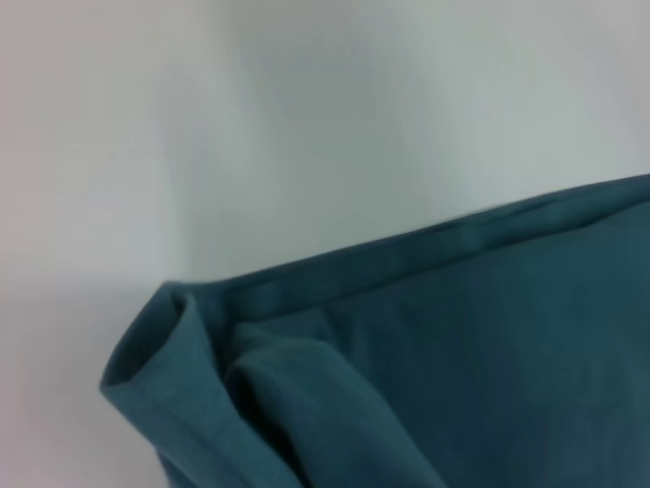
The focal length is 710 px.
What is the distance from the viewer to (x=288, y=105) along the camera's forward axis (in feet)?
1.174

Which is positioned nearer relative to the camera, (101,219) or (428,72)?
(101,219)

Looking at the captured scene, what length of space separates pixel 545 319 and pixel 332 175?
135 millimetres

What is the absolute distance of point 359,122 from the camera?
37.3 centimetres

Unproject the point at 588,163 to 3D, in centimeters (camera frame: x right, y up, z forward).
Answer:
(15.8, 4.8, 43.4)

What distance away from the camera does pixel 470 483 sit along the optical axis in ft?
1.083

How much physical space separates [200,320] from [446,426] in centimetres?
12.6

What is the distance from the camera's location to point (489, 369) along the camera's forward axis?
0.352 m

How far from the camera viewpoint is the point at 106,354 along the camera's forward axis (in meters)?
0.287

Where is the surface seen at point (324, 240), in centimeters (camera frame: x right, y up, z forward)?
(0.0, 0.2, 34.4)

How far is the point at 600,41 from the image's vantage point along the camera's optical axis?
471mm

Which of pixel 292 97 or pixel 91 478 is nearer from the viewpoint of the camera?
pixel 91 478

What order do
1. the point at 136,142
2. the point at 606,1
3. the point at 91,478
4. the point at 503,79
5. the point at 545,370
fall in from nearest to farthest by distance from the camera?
the point at 91,478 → the point at 136,142 → the point at 545,370 → the point at 503,79 → the point at 606,1

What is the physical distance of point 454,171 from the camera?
0.390m

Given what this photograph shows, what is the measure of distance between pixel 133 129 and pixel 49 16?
0.063m

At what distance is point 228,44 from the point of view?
0.354m

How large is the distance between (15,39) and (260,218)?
0.132m

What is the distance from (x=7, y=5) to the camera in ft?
1.028

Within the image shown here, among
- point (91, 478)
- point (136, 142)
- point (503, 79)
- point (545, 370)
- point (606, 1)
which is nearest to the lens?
point (91, 478)

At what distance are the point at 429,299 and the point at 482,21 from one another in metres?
0.185

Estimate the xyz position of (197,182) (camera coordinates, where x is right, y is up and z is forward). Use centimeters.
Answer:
(-5.9, 2.8, 32.5)

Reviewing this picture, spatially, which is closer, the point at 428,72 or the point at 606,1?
the point at 428,72

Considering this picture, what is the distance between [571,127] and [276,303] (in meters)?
0.227
